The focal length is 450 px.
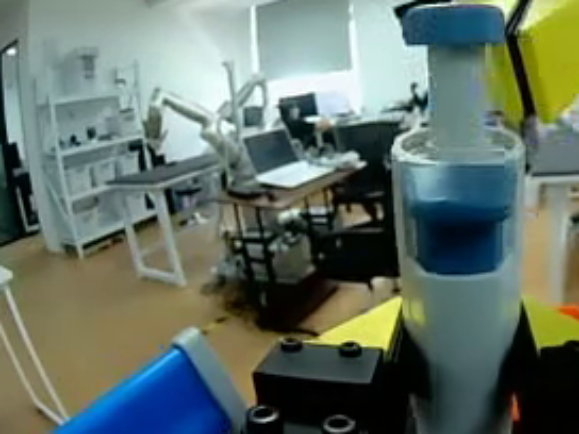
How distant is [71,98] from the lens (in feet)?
13.49

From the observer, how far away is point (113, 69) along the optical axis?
15.422ft

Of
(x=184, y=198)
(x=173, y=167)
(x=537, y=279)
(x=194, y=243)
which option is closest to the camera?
(x=537, y=279)

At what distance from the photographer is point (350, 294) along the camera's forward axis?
2611mm

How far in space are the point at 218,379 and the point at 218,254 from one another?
3453 millimetres

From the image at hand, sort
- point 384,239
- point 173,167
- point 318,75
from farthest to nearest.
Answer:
point 318,75, point 173,167, point 384,239

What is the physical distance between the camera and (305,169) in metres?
2.44

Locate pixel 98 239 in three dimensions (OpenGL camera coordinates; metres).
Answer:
(-2.052, -0.309, -4.511)

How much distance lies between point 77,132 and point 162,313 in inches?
100.40

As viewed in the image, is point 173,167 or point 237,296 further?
point 173,167

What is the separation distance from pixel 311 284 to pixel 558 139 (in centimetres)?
171.9

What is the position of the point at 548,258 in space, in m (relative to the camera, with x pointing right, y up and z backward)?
(1.514, -0.297, -2.394)

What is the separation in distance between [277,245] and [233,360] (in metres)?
0.83

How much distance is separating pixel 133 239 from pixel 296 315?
161.0 centimetres

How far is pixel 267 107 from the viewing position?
339.8 cm

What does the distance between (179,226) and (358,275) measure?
3.26 meters

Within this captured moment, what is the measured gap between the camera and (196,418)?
0.29 meters

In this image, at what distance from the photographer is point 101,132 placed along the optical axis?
4583mm

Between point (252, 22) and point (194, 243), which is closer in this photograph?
point (194, 243)

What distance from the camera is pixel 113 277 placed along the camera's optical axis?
3.55m

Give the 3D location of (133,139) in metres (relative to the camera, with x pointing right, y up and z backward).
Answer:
(-1.775, 0.747, -4.775)

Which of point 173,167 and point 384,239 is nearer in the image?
point 384,239

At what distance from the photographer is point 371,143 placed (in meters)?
3.73
